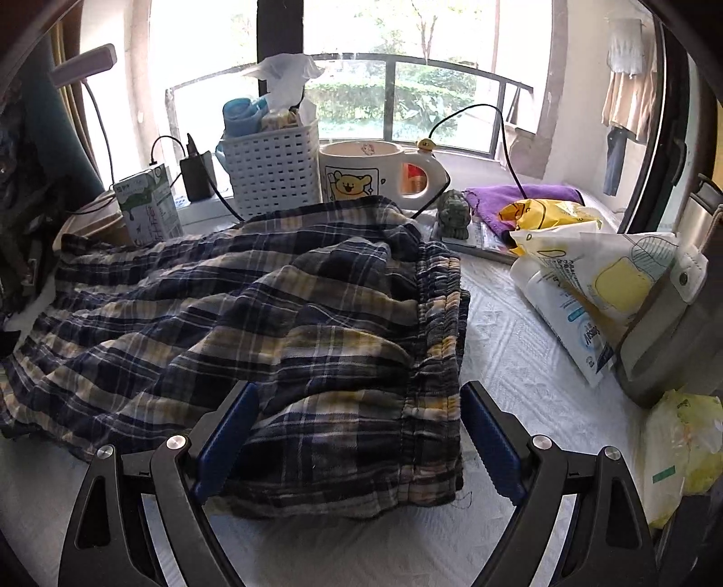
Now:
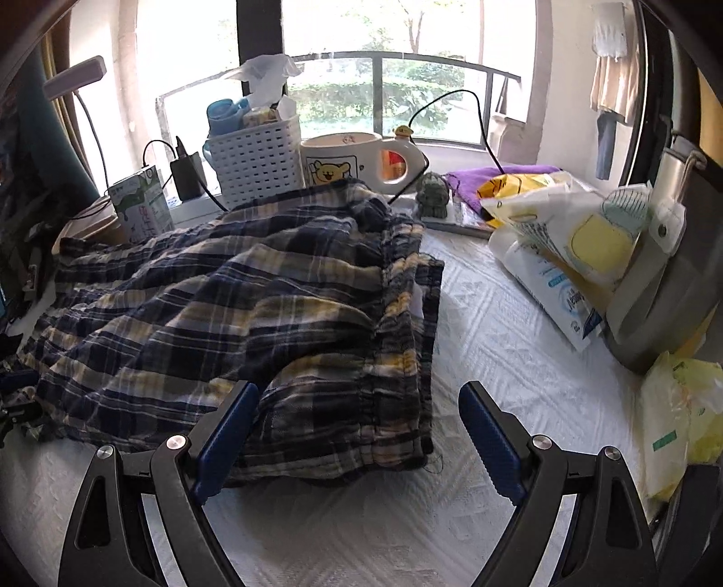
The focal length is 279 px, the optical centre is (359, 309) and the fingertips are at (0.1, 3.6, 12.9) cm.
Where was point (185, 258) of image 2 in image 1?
[203, 271]
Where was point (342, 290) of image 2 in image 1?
[378, 322]
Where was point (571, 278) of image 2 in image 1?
[589, 312]
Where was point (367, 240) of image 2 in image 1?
[403, 270]
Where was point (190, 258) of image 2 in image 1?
[209, 272]
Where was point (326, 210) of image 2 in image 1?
[354, 228]
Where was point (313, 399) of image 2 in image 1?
[356, 439]
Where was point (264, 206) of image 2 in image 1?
[286, 218]
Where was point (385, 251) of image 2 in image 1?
[421, 283]
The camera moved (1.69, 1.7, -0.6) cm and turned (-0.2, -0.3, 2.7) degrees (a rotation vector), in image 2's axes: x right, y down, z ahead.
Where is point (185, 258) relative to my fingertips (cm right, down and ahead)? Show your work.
Same point in image 1: (203, 271)
Lens distortion: too large to triangulate
Estimated depth ~ 17.0 cm
Right of the camera ~ -12.6 cm
Down from the camera ~ -3.7 cm
From the fingertips = (right, down, depth) - fingertips = (-12.6, -3.7, 17.0) - (0.1, 3.6, 12.9) = (-12.7, -7.3, 4.1) cm
Would the fingertips close on that exact spot? no
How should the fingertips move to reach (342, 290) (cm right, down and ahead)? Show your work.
Same point in image 1: (378, 322)
Lens distortion: small
Corrected for the turn = (378, 322) rotated by (0.2, 0.3, -2.7) degrees = (380, 320)
Disparity in x = 380 - 342 = 38 px
Pixels from centre = 380 - 359 = 21 px
Depth = (focal length * move right - pixels from centre * move ahead) / disparity = (279 * 1.69 - 21 * (-0.6)) / 38 = (471.51 - (-12.6)) / 38 = 484.11 / 38 = 12.7 cm
Right of the camera = (x - centre x) * depth / focal length = (342 - 359) * 12.7 / 279 = -0.8 cm
Down from the camera = (y - centre y) * depth / focal length = (290 - 309) * 12.7 / 279 = -0.9 cm
From the fingertips = (right, down, depth) - fingertips = (-0.8, -0.9, 12.7) - (0.1, 3.6, 12.9) = (-0.9, -4.5, -0.2) cm
Would the fingertips close on that exact spot? no
